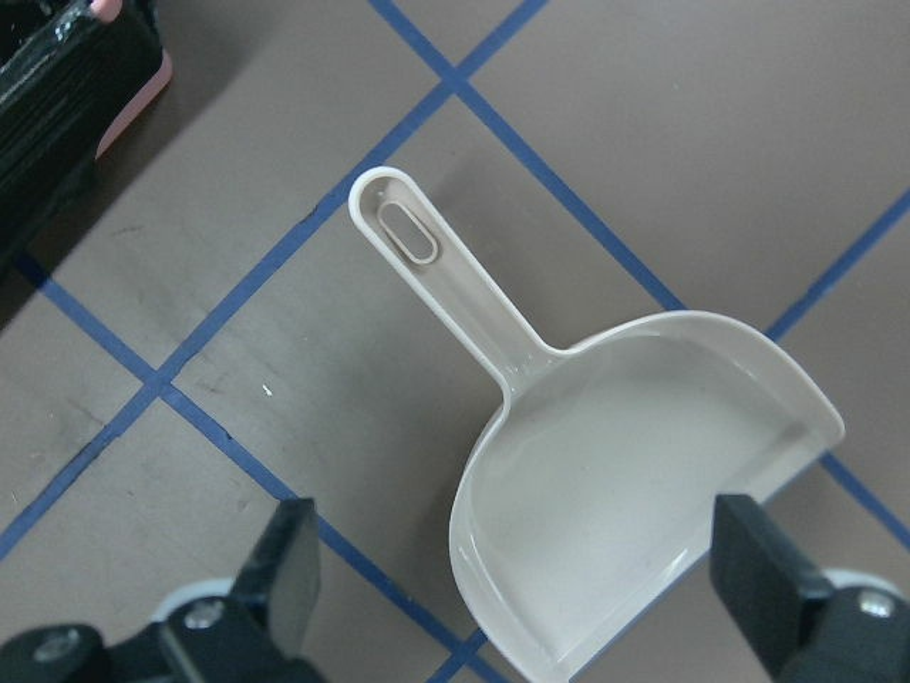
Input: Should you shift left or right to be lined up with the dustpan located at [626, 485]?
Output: Right.
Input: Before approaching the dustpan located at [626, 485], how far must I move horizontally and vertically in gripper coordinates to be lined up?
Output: 7.8 centimetres right, then 9.4 centimetres down.
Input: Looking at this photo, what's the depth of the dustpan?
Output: 39.1 centimetres.
